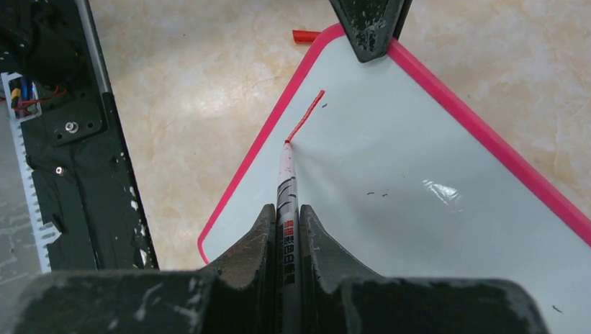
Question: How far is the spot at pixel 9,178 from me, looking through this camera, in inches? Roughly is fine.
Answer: 15 inches

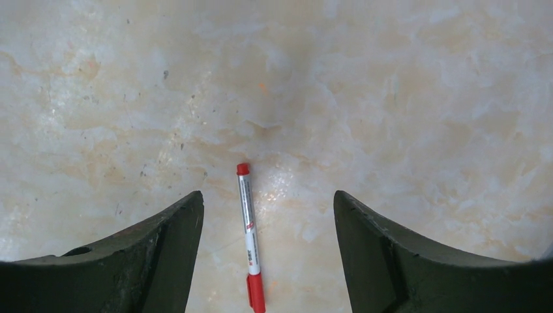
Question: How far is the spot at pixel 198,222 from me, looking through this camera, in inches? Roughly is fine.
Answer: 5 inches

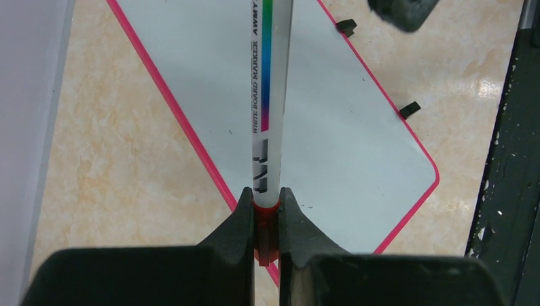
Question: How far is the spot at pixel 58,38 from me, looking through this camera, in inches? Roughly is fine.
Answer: 21 inches

